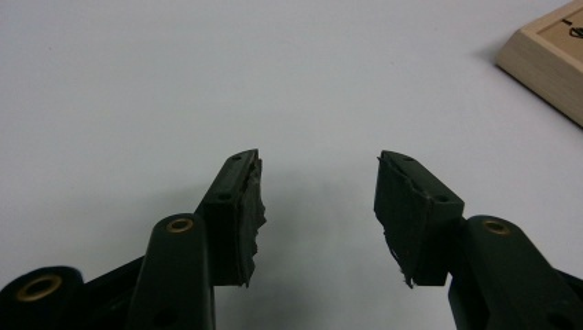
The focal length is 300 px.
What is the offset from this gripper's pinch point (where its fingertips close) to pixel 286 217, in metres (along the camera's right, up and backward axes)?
(-0.012, -0.018, -0.033)

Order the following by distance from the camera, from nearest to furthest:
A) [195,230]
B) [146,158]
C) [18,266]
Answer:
[195,230] < [18,266] < [146,158]

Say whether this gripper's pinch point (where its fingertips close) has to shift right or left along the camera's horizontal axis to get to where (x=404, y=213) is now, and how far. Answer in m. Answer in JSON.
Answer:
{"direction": "right", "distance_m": 0.022}

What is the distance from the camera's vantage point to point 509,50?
0.703 feet

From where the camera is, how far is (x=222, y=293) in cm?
12.6

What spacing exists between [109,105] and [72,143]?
30mm

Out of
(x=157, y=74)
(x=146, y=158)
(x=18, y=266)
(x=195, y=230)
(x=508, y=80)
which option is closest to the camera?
(x=195, y=230)

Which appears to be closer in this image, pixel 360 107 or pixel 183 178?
pixel 183 178

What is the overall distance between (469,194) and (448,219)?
0.111 meters

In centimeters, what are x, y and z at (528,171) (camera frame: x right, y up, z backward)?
(14.4, -0.4, -18.0)

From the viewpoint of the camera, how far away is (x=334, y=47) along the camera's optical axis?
220mm

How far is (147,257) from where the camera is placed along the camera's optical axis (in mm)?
60

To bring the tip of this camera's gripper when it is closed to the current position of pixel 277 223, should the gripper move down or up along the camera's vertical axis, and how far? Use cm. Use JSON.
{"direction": "down", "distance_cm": 2.1}

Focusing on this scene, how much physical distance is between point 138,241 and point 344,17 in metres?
0.219

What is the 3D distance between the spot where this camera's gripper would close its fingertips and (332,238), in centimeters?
4.2

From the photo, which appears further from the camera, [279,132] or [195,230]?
[279,132]

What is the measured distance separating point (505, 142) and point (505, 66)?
0.072 m

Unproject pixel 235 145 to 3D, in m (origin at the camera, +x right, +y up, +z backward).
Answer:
(-0.031, 0.011, -0.166)

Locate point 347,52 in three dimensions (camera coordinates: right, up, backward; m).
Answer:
(0.041, 0.082, -0.218)

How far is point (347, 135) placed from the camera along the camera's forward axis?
17.8 cm

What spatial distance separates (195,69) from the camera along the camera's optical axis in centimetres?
19.2

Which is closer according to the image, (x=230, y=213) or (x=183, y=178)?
(x=230, y=213)

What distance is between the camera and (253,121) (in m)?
0.175

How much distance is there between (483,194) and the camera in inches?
6.57

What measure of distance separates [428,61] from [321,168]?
0.133 meters

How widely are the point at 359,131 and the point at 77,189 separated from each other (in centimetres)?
15.2

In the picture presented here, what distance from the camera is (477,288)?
0.063 metres
